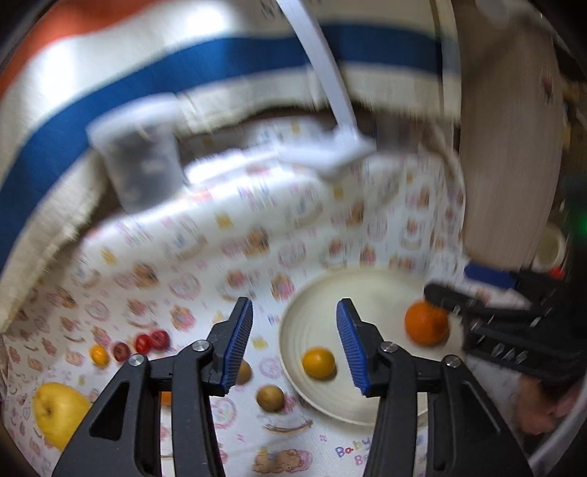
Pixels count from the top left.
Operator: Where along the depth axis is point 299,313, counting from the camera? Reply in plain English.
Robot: The distance from the camera to point 299,313 is 24.2 cm.
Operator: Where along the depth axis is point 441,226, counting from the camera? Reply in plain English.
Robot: The distance from the camera to point 441,226 is 35.9 cm.
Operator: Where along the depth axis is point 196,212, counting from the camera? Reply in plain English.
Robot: The distance from the camera to point 196,212 is 20.2 cm.
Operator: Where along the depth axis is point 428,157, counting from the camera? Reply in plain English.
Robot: The distance from the camera to point 428,157 is 30.0 cm.
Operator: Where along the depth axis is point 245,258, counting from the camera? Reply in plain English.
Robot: The distance from the camera to point 245,258 is 24.8 cm.
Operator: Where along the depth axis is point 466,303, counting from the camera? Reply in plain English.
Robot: The distance from the camera to point 466,303 is 11.8 cm.
